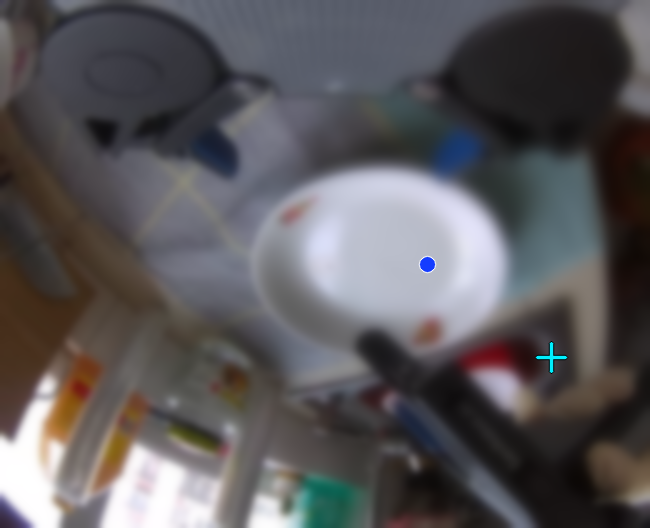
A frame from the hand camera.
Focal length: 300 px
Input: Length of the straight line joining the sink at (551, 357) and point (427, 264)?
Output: 29.4 centimeters
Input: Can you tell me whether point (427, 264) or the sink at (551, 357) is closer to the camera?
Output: Point (427, 264)
